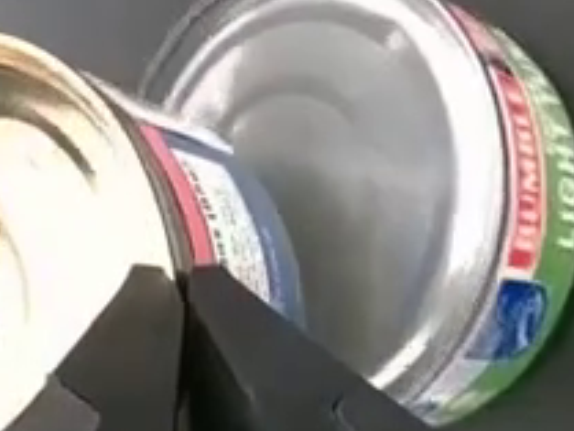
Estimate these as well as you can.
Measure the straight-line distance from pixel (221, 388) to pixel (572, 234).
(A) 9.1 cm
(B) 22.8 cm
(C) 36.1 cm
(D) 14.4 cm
A
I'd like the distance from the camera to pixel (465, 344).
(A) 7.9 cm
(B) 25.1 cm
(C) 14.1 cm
C
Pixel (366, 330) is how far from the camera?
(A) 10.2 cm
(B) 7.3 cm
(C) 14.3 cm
C
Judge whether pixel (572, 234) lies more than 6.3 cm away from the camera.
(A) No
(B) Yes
B
